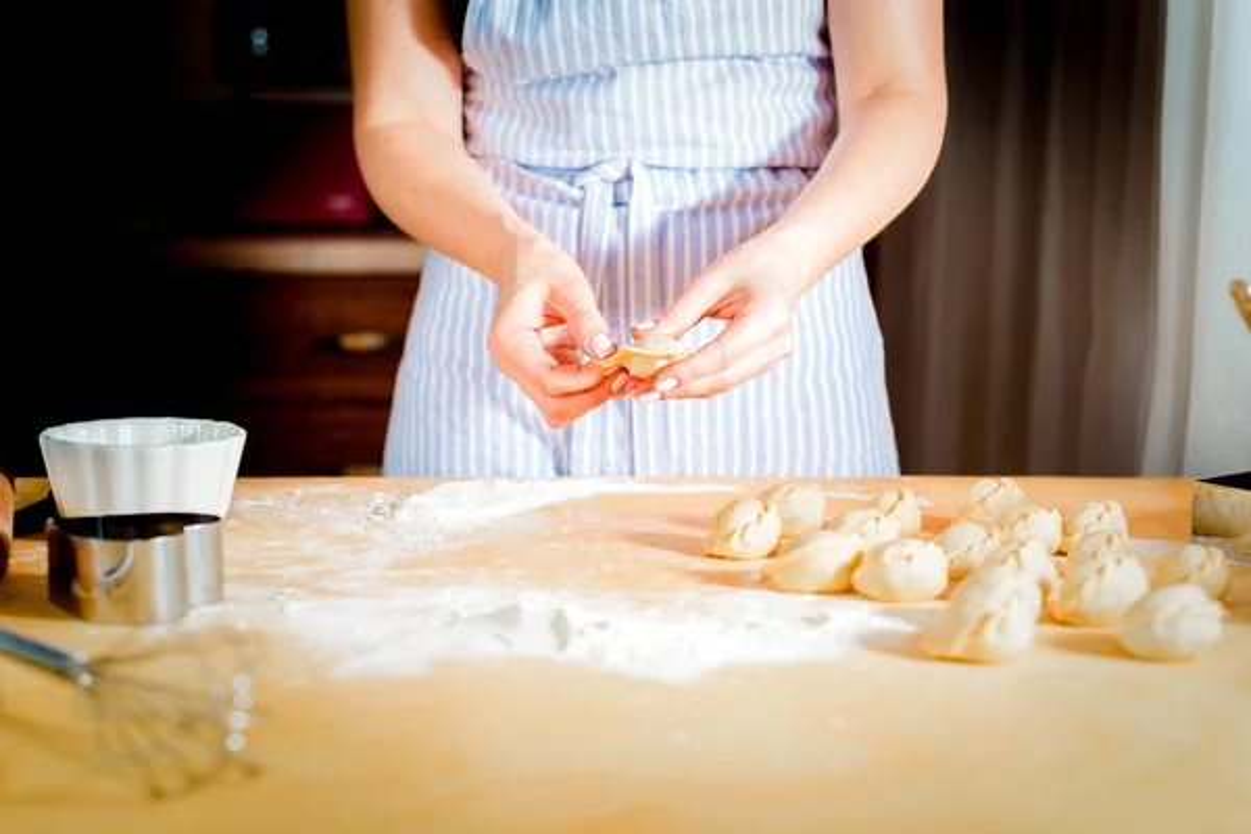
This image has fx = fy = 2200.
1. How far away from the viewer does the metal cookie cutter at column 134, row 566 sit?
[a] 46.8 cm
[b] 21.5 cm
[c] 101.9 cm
c
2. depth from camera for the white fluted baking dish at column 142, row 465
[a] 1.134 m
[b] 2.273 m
a
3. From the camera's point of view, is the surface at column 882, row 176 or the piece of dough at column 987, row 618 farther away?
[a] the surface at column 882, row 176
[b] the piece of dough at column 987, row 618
a
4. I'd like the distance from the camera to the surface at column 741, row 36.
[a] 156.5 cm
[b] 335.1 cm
a
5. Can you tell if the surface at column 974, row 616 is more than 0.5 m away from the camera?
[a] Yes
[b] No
a
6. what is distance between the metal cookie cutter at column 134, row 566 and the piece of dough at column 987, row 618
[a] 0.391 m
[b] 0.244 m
a
